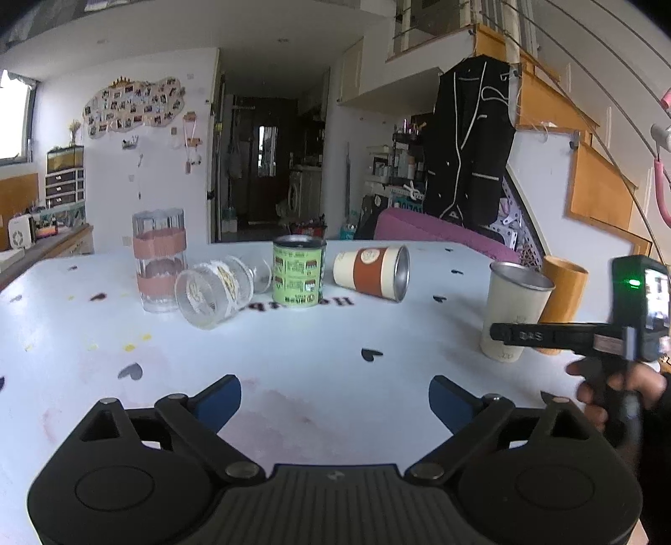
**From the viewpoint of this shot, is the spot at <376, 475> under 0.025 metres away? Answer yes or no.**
No

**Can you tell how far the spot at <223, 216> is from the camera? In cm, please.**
Its depth is about 381.8 centimetres.

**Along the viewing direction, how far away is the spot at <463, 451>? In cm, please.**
Estimated at 6.6 centimetres.

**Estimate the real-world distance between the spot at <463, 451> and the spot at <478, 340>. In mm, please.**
Approximately 350 millimetres.

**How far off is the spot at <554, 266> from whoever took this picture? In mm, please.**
323 millimetres.

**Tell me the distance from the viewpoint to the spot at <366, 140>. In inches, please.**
Around 93.8 inches.

